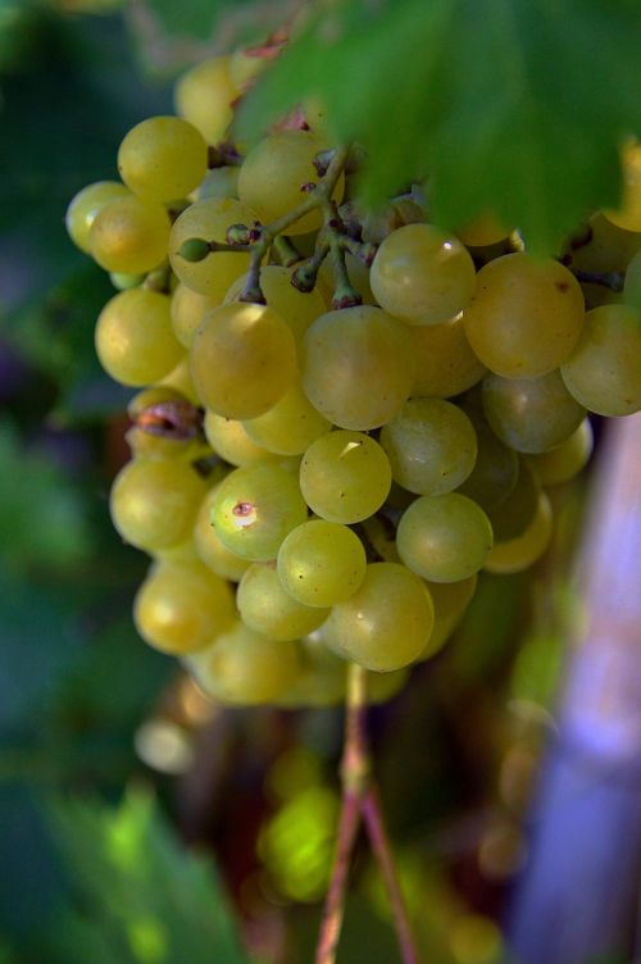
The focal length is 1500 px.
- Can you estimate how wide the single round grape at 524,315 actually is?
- 1.7 centimeters.
